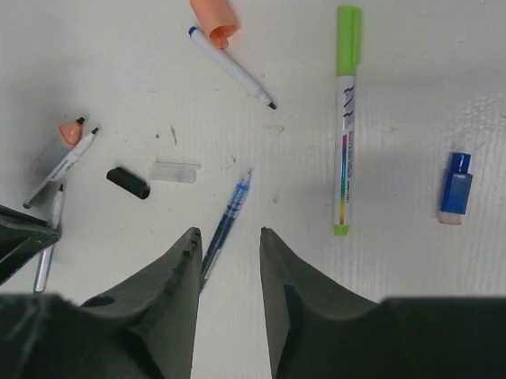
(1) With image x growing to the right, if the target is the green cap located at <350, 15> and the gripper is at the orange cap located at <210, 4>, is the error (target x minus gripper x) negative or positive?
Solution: positive
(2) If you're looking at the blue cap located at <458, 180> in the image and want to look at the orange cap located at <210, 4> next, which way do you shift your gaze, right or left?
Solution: left
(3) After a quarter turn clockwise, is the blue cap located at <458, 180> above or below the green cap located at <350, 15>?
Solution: below
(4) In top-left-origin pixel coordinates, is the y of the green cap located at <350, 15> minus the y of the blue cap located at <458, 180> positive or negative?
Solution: negative
